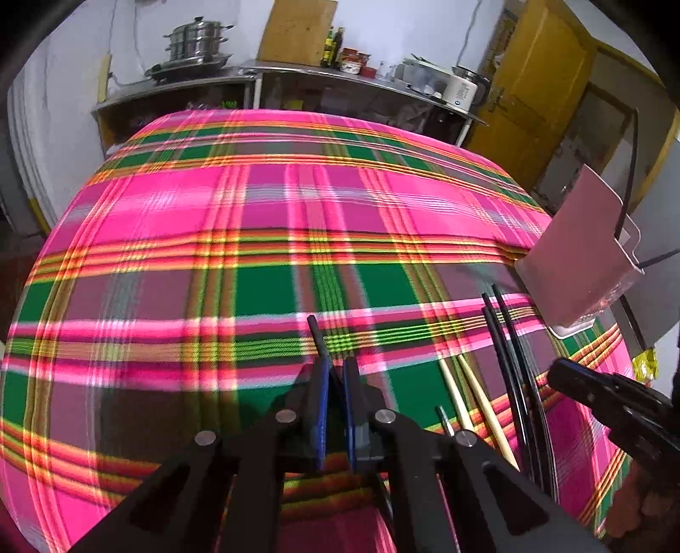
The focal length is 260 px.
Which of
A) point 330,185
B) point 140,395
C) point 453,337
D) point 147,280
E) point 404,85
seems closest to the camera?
point 140,395

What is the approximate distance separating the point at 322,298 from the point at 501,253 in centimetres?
20.4

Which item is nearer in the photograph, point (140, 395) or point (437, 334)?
point (140, 395)

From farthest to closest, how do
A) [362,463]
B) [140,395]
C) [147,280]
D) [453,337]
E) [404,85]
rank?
[404,85] → [453,337] → [147,280] → [140,395] → [362,463]

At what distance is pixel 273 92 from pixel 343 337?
1371 mm

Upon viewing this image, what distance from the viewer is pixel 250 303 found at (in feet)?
0.464

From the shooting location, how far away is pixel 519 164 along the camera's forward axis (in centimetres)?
130.5

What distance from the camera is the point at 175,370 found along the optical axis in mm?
109

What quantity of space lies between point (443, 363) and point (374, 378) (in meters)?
0.045

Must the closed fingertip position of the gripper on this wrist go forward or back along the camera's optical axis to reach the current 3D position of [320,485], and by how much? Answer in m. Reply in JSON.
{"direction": "back", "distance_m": 0.034}

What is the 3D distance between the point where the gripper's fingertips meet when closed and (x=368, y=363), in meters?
0.018

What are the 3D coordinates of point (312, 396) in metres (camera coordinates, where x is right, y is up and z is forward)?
(-0.009, -0.036, 0.090)

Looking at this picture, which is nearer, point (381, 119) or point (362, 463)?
point (362, 463)

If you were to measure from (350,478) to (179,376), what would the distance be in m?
0.096

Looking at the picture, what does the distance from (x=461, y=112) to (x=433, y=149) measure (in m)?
0.891

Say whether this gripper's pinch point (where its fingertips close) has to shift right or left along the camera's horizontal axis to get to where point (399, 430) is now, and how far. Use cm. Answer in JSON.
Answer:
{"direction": "right", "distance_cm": 1.9}

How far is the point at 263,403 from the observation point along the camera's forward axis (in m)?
0.113

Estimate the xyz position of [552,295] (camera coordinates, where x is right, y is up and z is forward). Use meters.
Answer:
(0.208, 0.002, 0.188)

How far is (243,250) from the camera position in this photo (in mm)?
162

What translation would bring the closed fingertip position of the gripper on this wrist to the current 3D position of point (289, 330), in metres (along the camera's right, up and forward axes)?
(-0.025, 0.017, 0.007)

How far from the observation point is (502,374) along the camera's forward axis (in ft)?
0.492

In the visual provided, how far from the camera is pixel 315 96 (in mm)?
1064

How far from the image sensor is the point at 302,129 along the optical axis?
1.034ft

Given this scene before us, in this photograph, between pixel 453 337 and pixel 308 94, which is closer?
pixel 453 337

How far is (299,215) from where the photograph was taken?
0.192 metres

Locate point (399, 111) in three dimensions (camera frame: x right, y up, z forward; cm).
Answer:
(35.5, 106.3, 118.8)

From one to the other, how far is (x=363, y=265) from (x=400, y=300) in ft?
0.114
